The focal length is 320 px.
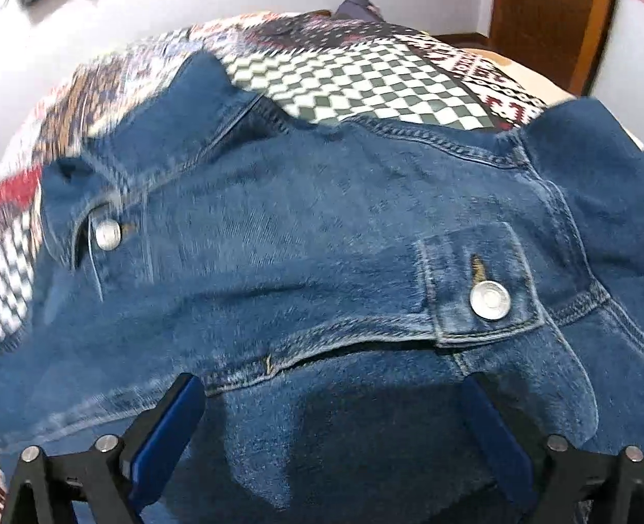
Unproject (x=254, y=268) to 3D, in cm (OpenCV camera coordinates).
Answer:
(-3.2, 0.3, 14.9)

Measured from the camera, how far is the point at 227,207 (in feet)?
0.559

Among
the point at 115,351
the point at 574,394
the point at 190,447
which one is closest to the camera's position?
the point at 574,394

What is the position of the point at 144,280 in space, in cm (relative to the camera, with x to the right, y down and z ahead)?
(-9.8, 0.8, 15.5)

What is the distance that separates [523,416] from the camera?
2.79 inches

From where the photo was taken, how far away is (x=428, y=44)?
308 millimetres

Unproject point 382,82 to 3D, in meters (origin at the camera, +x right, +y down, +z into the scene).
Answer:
(0.054, -0.168, 0.257)

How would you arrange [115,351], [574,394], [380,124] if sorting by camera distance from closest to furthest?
[574,394] < [115,351] < [380,124]

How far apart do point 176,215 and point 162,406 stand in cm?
11.9

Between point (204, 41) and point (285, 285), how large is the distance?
543 mm

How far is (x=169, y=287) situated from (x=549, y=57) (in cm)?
203.6

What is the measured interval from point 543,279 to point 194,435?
7.13 inches

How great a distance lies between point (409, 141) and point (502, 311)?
13.1 centimetres

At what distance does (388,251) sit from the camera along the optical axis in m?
0.132

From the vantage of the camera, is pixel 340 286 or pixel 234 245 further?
pixel 234 245

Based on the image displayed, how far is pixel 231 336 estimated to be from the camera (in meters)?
0.134

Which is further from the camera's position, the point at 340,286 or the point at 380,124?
the point at 380,124

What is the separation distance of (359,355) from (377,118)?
15.9 centimetres

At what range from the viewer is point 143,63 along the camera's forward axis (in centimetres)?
39.9

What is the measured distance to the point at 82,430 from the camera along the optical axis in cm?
12.1

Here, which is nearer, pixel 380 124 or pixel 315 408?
pixel 315 408

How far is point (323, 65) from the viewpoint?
282 millimetres

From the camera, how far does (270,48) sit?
30.8cm
